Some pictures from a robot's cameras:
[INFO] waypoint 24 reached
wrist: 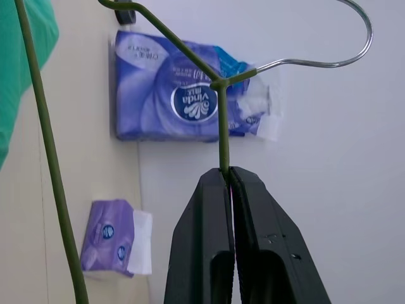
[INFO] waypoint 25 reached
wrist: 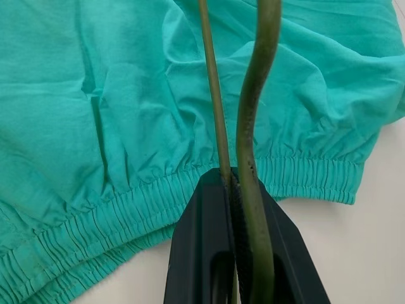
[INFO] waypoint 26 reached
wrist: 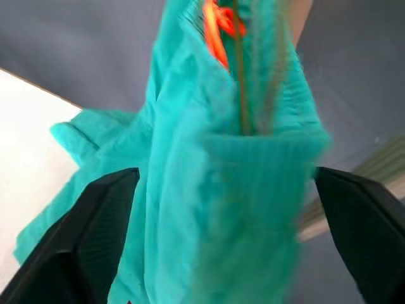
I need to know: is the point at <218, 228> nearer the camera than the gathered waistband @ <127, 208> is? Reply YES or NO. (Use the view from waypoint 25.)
YES

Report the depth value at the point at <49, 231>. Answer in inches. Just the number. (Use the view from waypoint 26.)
2.5

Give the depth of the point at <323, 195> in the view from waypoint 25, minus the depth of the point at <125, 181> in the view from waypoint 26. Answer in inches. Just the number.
1.3

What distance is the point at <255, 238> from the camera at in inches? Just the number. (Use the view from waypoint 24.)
2.5

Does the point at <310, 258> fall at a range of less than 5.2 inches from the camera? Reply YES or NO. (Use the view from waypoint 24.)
YES

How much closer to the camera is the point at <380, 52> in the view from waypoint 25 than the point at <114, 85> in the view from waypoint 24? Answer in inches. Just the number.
16.6

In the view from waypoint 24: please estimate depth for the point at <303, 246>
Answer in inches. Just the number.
2.5

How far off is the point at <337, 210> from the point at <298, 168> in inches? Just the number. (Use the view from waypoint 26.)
0.8

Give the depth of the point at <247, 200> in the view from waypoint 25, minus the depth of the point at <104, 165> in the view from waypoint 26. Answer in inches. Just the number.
-5.1

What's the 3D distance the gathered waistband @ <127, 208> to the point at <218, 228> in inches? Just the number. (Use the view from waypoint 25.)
2.0

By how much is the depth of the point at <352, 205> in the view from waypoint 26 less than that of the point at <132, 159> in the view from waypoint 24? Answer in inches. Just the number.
24.1

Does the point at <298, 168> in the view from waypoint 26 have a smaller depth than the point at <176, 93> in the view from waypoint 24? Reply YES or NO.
YES

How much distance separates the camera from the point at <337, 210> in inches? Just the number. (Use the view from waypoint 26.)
3.4

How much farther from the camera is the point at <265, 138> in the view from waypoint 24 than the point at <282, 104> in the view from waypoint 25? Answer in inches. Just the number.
22.6

